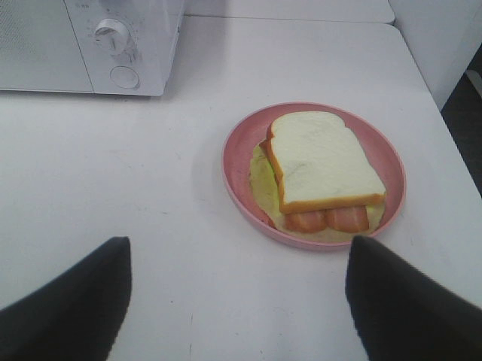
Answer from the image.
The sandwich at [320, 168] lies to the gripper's right.
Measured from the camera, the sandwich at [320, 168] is 15.6 in away.
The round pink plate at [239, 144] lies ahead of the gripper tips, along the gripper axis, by 13.3 in.
